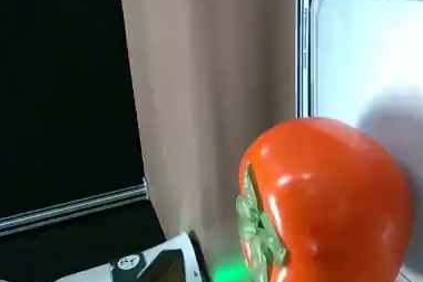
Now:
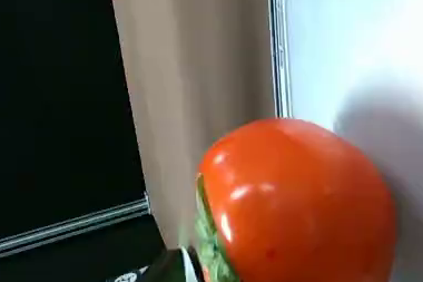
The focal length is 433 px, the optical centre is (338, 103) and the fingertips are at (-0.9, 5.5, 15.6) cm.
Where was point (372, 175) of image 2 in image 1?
[394, 170]
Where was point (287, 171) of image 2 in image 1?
[325, 163]
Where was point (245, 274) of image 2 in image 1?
[290, 246]
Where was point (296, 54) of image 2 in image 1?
[324, 57]
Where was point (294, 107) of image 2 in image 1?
[319, 105]
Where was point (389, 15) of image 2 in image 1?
[413, 34]
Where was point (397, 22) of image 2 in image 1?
[420, 41]
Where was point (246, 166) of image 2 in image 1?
[290, 158]
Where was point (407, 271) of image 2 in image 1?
[418, 252]
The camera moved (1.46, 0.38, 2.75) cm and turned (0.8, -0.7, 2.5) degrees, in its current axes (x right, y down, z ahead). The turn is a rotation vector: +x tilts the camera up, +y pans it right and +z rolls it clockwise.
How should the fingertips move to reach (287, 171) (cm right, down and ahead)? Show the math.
Same point in image 1: (325, 163)
Lens distortion: small
Corrected for the turn = (325, 163) rotated by (-0.8, 0.7, -2.5) degrees = (333, 170)
Disparity in x = 333 - 287 = 46 px
Pixels from centre = 333 - 338 = -5 px
Depth = (focal length · move right - pixels from centre · move ahead) / disparity = (433 · 1.46 - (-5) · 2.75) / 46 = (632.18 - (-13.75)) / 46 = 645.93 / 46 = 14.0 cm
Right of the camera = (x - centre x) · depth / focal length = (287 - 338) · 14.0 / 433 = -1.6 cm
Down from the camera = (y - centre y) · depth / focal length = (171 - 103) · 14.0 / 433 = 2.2 cm
Offset = (right, down, depth) - fingertips = (-1.6, 2.2, 14.0) - (-0.9, 5.5, 15.6) = (-0.7, -3.3, -1.6) cm
Is that point where the fingertips would close? no
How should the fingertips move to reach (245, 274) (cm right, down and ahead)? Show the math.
Same point in image 1: (290, 246)
Lens distortion: small
Corrected for the turn = (290, 246) rotated by (-0.8, 0.7, -2.5) degrees = (302, 254)
Disparity in x = 302 - 245 = 57 px
Pixels from centre = 302 - 338 = -36 px
Depth = (focal length · move right - pixels from centre · move ahead) / disparity = (433 · 1.46 - (-36) · 2.75) / 57 = (632.18 - (-99)) / 57 = 731.18 / 57 = 12.8 cm
Right of the camera = (x - centre x) · depth / focal length = (245 - 338) · 12.8 / 433 = -2.7 cm
Down from the camera = (y - centre y) · depth / focal length = (274 - 103) · 12.8 / 433 = 5.1 cm
Offset = (right, down, depth) - fingertips = (-2.7, 5.1, 12.8) - (-0.9, 5.5, 15.6) = (-1.8, -0.4, -2.8) cm
Is that point where the fingertips would close? maybe
